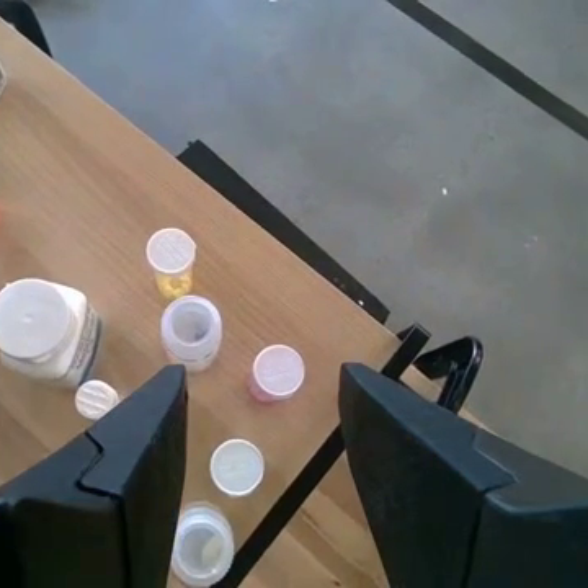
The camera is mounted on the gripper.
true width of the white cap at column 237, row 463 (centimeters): 2.8
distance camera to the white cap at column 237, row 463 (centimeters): 27.9
